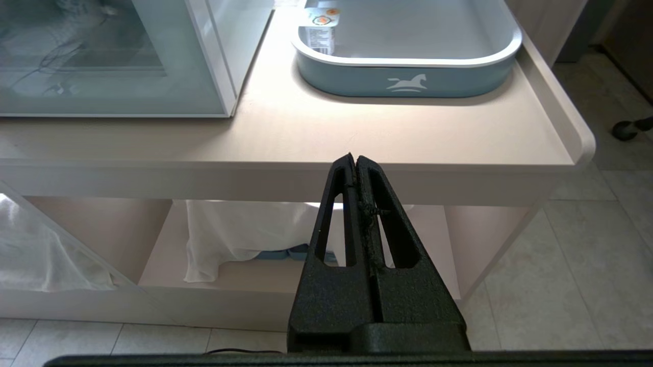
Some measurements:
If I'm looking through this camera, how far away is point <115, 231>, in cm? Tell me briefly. The camera sees point <115, 231> at a depth of 77.1 cm.
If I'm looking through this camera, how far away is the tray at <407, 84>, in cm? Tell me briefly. The camera sees the tray at <407, 84> at a depth of 47.3 cm.
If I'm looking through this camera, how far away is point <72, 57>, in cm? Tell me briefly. The camera sees point <72, 57> at a depth of 40.6 cm.
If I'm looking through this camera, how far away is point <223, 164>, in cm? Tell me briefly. The camera sees point <223, 164> at a depth of 43.2 cm.
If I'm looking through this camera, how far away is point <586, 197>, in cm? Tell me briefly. The camera sees point <586, 197> at a depth of 141.0 cm.
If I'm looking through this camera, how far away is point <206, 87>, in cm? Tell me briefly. The camera sees point <206, 87> at a depth of 42.4 cm.
